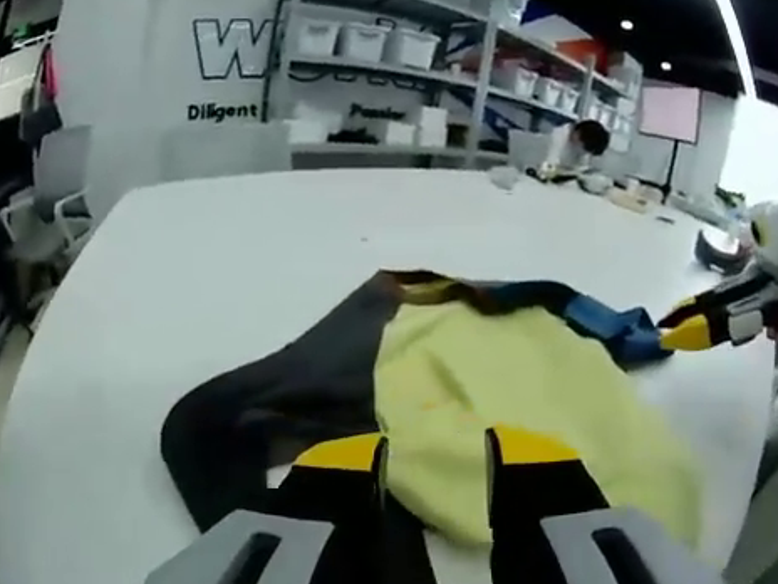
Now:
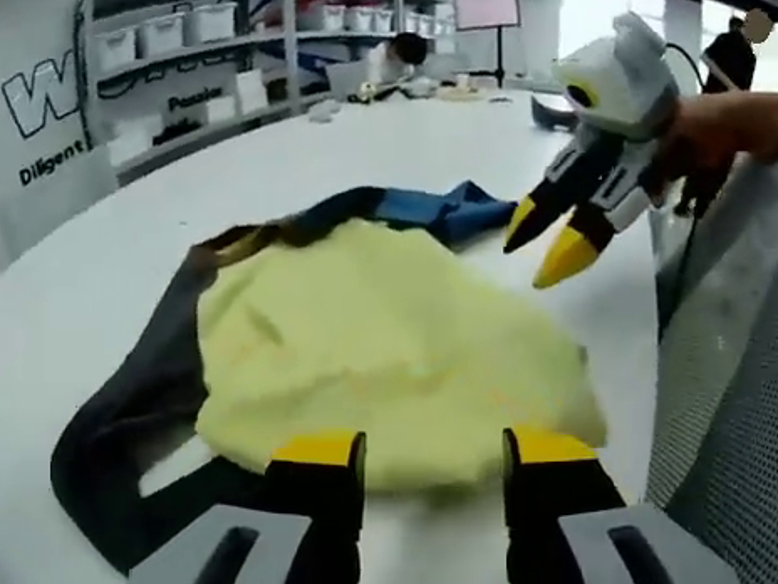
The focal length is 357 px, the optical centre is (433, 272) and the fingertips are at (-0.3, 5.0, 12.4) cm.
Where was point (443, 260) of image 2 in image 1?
[616, 380]
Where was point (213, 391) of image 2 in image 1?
[385, 427]
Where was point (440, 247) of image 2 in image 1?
[612, 364]
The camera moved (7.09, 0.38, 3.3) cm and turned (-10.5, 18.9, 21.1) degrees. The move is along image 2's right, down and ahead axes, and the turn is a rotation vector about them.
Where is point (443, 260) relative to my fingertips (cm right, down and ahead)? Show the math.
Same point in image 1: (616, 380)
Lens distortion: too large to triangulate
Depth: about 29.4 cm
Right of the camera = (x - centre x) * depth / focal length = (443 - 433) * 29.4 / 357 = 0.8 cm
Down from the camera = (y - centre y) * depth / focal length = (260 - 272) * 29.4 / 357 = -1.0 cm
From the fingertips = (right, down, depth) - fingertips = (0.8, -1.0, 29.4) - (-0.3, 5.0, 12.4) = (1.1, -6.0, 17.0) cm
Is that point where the fingertips would close? no
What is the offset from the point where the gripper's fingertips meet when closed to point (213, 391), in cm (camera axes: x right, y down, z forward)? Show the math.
Same point in image 1: (385, 427)
Lens distortion: too large to triangulate
Depth: about 19.3 cm
Right of the camera: about -14.5 cm
Down from the camera: about 7.9 cm
From the fingertips = (right, down, depth) - fingertips = (-14.5, 7.9, 19.3) - (-0.3, 5.0, 12.4) = (-14.2, 2.9, 6.9) cm
Is that point where the fingertips would close? no
